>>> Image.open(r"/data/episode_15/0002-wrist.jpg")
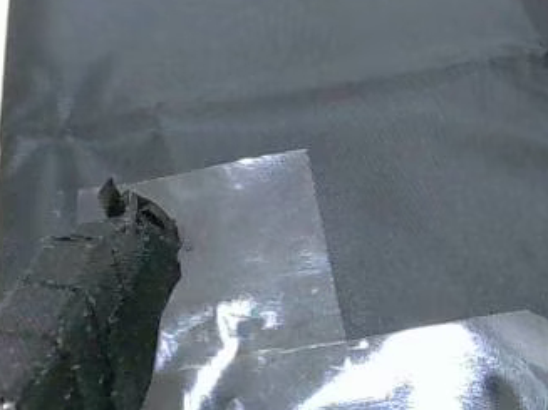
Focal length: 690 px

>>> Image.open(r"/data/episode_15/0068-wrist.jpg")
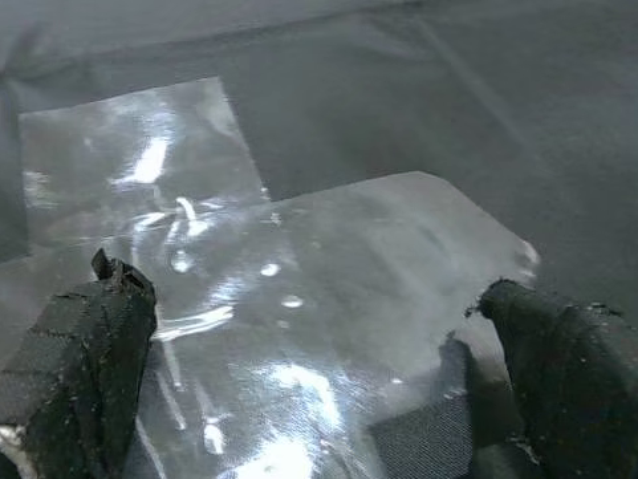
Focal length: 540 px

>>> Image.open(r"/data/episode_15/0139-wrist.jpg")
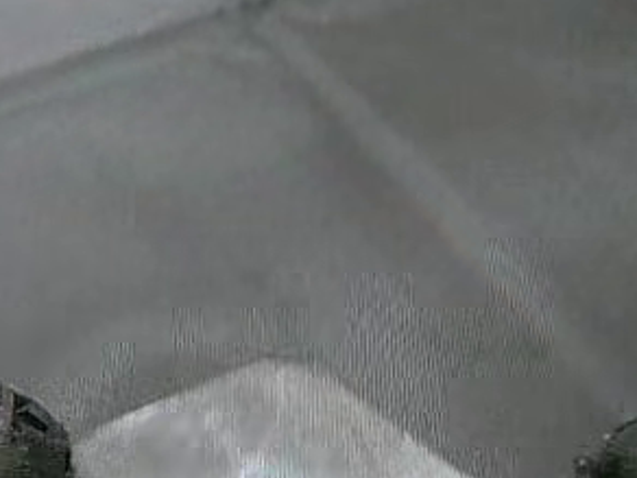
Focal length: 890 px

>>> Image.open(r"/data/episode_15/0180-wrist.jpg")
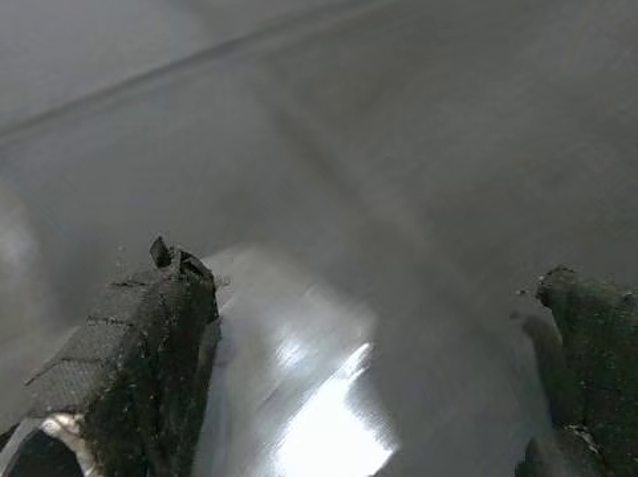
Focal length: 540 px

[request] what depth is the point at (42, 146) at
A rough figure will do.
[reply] 17 cm.
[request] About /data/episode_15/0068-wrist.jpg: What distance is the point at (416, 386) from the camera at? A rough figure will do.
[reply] 11 cm.
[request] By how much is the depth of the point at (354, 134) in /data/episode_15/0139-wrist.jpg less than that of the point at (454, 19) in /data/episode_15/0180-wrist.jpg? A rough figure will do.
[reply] 3 cm.
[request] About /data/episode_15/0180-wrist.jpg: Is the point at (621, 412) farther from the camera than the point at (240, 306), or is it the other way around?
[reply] The point at (240, 306).
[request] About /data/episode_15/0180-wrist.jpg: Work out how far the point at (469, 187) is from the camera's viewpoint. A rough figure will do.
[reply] 15 cm.
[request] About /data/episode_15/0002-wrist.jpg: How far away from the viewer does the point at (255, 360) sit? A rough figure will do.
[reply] 17 cm.
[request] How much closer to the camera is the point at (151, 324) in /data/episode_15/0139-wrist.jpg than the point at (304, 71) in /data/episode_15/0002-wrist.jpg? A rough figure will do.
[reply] 9 cm.
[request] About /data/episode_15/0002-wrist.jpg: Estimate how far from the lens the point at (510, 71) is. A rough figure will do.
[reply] 21 cm.
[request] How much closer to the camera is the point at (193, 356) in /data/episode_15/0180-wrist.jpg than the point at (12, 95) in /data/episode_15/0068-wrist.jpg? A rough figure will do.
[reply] 8 cm.
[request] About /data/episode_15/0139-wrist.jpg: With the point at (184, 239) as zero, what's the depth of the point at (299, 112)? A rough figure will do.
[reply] 2 cm.
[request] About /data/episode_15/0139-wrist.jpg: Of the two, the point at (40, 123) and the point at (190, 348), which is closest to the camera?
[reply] The point at (190, 348).
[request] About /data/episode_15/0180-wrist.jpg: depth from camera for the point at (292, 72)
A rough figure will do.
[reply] 19 cm.
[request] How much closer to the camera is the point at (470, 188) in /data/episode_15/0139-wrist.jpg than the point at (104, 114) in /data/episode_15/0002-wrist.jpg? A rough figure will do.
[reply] 6 cm.
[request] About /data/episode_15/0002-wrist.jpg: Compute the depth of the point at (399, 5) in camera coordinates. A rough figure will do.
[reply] 23 cm.
